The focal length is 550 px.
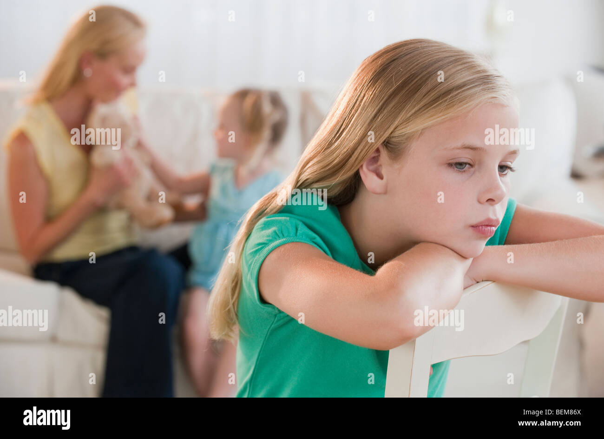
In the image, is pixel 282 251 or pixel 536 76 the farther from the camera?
pixel 536 76

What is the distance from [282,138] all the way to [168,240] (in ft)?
1.69

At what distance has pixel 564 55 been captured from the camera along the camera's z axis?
9.11ft

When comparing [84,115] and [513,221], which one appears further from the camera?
[84,115]

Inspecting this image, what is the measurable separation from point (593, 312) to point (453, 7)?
1796mm

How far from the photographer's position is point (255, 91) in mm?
1805

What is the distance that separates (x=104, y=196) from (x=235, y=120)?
1.56 ft

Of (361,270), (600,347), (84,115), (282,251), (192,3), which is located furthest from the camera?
(192,3)

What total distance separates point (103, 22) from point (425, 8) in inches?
63.6

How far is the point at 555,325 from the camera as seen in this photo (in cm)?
72

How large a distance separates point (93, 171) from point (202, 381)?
716mm

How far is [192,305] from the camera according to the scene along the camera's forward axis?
62.5 inches

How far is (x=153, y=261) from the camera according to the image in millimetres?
1568

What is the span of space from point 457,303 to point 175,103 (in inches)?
63.2

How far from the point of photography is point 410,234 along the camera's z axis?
2.22ft

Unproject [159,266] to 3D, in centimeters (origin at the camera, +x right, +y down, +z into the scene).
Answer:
(-41, 13, 156)

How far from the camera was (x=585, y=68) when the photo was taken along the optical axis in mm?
2373

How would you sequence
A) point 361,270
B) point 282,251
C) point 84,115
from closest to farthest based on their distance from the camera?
1. point 282,251
2. point 361,270
3. point 84,115

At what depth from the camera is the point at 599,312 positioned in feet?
4.59

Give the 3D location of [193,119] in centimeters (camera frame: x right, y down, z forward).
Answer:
(-38, -35, 193)

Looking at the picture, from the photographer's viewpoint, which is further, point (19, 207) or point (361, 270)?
point (19, 207)

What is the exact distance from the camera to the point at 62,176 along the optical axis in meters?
1.68

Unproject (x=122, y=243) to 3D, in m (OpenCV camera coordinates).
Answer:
(-0.57, 0.08, 1.73)
